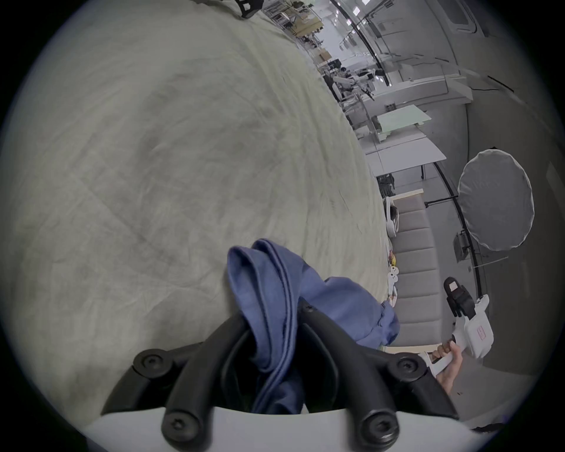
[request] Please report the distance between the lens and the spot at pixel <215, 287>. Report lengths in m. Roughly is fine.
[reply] 0.11 meters, roughly.
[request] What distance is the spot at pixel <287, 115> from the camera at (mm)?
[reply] It's about 222 millimeters away.
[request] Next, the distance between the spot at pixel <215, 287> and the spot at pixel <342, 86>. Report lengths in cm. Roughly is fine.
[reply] ~448 centimeters
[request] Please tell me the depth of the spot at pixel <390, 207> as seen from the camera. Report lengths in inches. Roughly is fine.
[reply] 42 inches from the camera.
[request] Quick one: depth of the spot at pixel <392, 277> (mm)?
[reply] It's about 769 millimeters away.
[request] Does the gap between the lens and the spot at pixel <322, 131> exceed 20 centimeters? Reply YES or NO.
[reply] YES.
